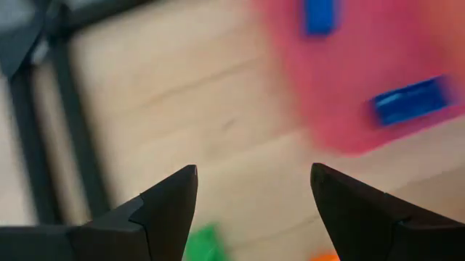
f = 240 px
1. Suppose the blue block at (409, 102) gets bumped leftward in the photo. Does that move it toward the centre? Return JSON.
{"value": "yes"}
2. If the blue block at (409, 102) and the green block at (204, 246) swapped places, would the blue block at (409, 102) end up farther left in the picture? Return JSON.
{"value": "yes"}
3. Working up from the photo's lower edge, would the green block at (204, 246) be met sooner than the blue block at (409, 102)? Return JSON.
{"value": "yes"}
4. If the robot must leave behind whichever item appears nearer the bottom of the photo, which of the blue block at (409, 102) or the green block at (204, 246) does it take? Return JSON.
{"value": "the blue block"}
